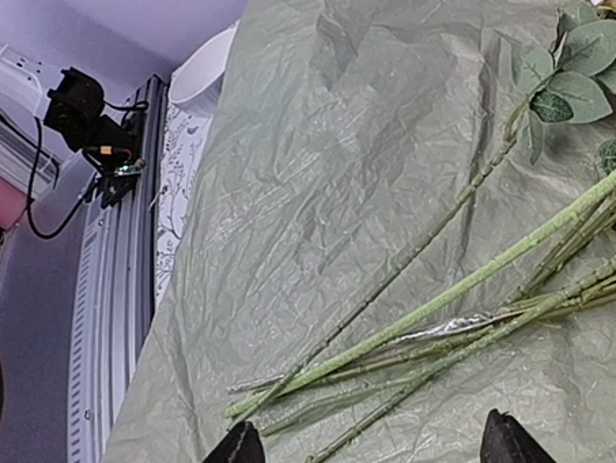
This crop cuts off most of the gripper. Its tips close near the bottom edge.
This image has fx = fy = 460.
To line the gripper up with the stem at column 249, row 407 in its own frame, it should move 7.7 cm left and 14.7 cm down.
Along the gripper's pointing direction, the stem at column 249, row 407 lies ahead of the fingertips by 13.0 cm.
